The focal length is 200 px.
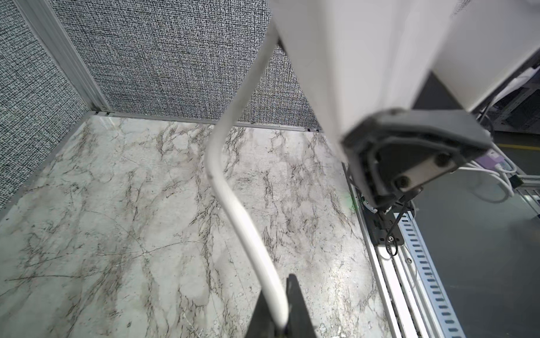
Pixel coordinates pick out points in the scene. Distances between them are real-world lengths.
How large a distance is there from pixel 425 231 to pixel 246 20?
0.612 meters

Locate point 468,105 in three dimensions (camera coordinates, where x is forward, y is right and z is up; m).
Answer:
(0.110, 0.114, 0.034)

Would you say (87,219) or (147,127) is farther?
(147,127)

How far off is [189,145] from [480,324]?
2.273 ft

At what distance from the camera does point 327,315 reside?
324 millimetres

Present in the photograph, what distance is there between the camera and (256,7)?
0.443m

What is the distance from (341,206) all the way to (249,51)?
0.427 m

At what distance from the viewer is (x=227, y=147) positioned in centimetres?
52.6

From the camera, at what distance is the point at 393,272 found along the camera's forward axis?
1.233 feet

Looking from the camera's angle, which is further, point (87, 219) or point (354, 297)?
point (87, 219)

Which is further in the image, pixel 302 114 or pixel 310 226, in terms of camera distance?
pixel 302 114

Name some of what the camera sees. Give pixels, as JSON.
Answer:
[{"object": "power strip", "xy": [338, 69]}, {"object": "cord", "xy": [231, 201]}]

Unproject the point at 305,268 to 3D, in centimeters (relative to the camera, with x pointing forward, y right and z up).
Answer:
(36.6, 6.8, -17.5)

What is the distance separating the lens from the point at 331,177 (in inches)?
19.86

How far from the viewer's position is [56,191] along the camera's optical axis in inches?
16.06

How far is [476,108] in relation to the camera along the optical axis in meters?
0.112

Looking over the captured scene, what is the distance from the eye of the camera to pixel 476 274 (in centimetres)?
39.1

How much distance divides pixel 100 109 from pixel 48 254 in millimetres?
394
